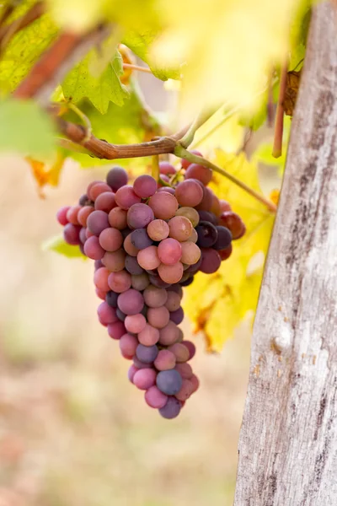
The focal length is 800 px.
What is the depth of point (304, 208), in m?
0.399
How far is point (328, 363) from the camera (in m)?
0.424
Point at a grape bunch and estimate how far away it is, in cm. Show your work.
Location: (151, 266)
Opposite edges: (161, 163), (163, 416)
Size in pixels = √((163 - 161)² + (416 - 163)²) = 253 px
Actual size ≈ 16.1 cm
Distance from the camera = focal length · actual size / size in pixels = 800 · 16.1 / 253 = 50.9 cm
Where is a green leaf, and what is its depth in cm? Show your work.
Location: (96, 82)
Opposite edges: (63, 94), (122, 70)
Size in pixels = √((122 - 63)² + (94 - 70)²) = 64 px
Actual size ≈ 4.0 cm
Distance from the camera = focal length · actual size / size in pixels = 800 · 4.0 / 64 = 50.0 cm
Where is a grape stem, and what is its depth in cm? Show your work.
Location: (225, 174)
Opposite edges: (176, 147), (276, 207)
Size in pixels = √((276 - 176)² + (207 - 147)²) = 117 px
Actual size ≈ 7.4 cm
Distance from the camera = focal length · actual size / size in pixels = 800 · 7.4 / 117 = 50.6 cm
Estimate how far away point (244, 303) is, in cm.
63.9
